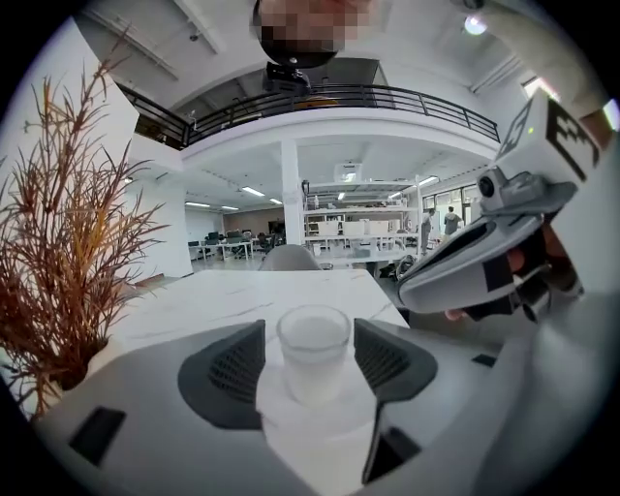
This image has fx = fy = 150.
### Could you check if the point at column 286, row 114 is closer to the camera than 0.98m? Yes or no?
no

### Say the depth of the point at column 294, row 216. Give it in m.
approx. 2.21m

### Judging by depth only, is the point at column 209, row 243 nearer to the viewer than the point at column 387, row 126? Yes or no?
no

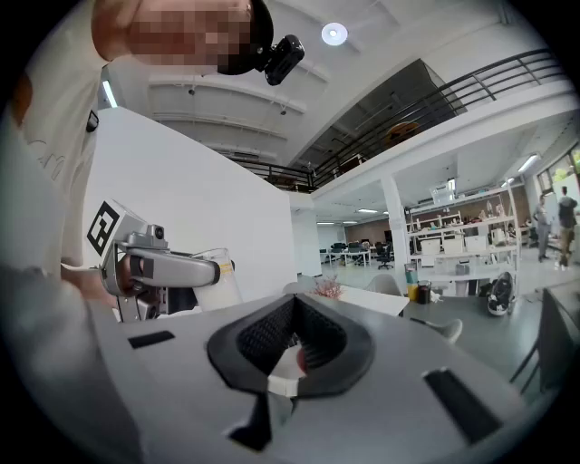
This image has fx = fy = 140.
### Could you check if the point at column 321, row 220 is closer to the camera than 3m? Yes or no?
no

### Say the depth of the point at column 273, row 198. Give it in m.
approx. 1.98m

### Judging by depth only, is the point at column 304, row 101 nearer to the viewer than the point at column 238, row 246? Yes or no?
no

